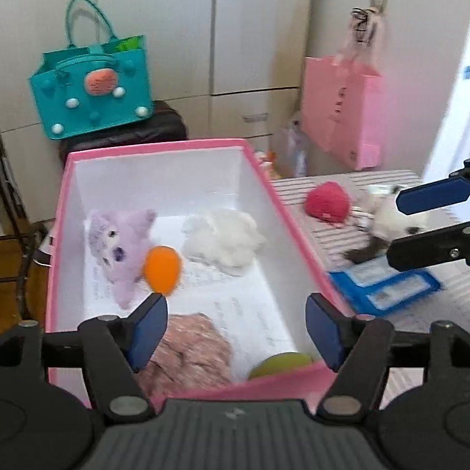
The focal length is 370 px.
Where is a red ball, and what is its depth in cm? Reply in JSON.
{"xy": [326, 203], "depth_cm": 47.5}
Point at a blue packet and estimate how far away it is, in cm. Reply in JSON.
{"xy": [372, 287], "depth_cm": 38.2}
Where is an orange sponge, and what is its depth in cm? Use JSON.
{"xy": [164, 263], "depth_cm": 36.5}
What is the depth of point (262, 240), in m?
0.39
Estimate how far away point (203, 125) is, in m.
1.23
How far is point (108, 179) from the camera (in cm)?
40.6
